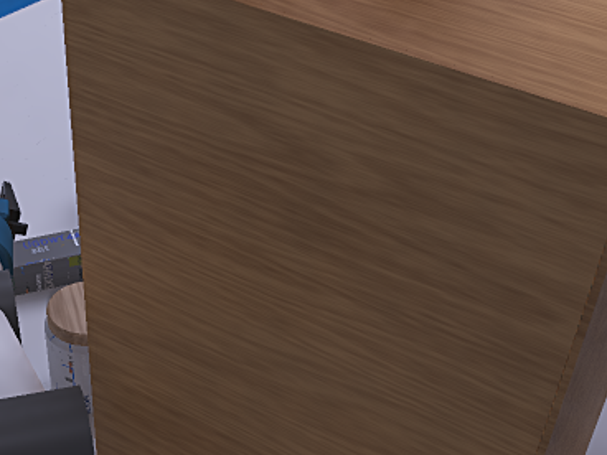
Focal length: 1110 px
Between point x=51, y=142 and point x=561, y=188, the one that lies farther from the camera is point x=51, y=142.
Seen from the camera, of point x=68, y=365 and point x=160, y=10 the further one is point x=68, y=365.
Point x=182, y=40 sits 57.7 cm from the camera.
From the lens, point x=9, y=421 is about 57.8 cm away.
